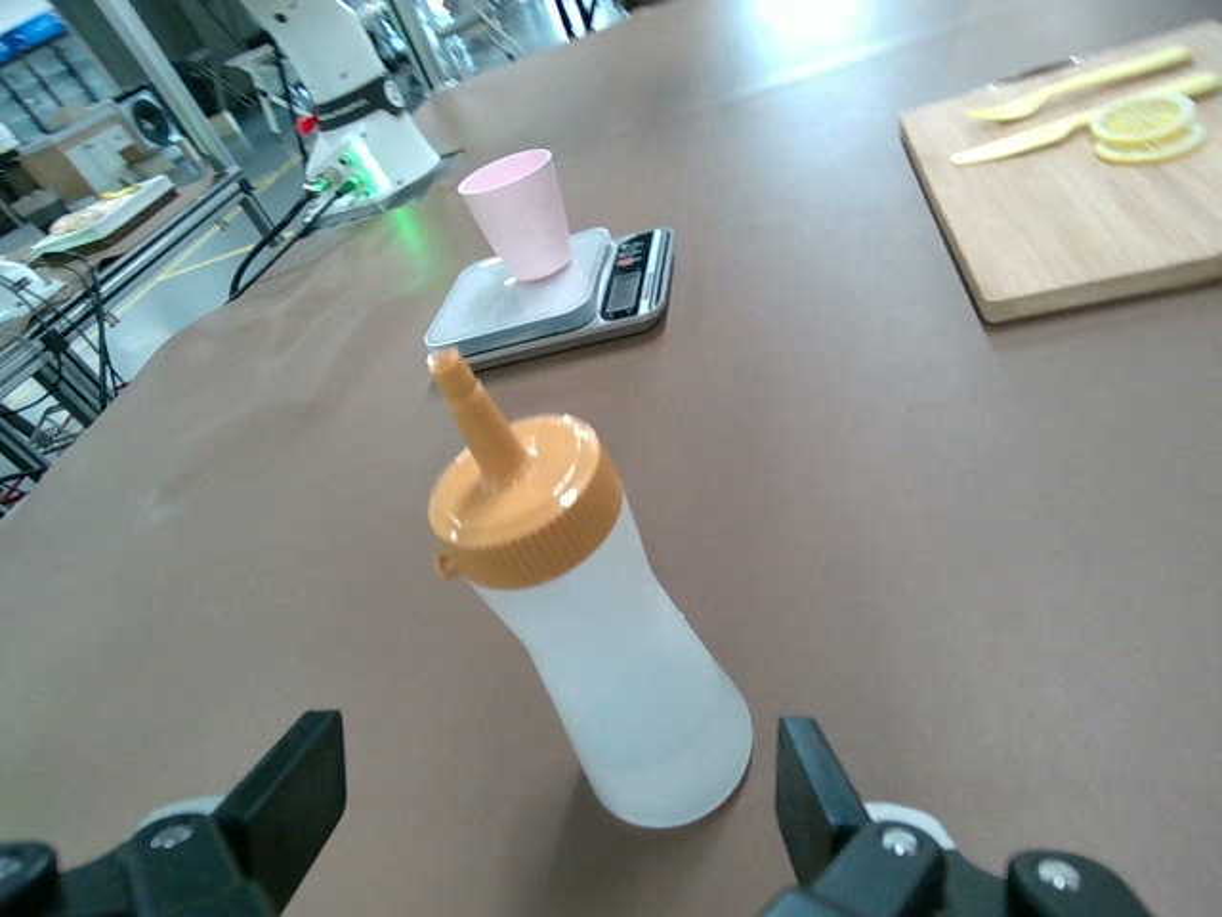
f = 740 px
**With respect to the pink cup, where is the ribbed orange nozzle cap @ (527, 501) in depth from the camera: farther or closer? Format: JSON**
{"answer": "closer"}

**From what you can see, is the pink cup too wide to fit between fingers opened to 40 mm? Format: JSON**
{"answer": true}

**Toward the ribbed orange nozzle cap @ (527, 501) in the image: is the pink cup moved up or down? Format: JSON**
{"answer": "down"}

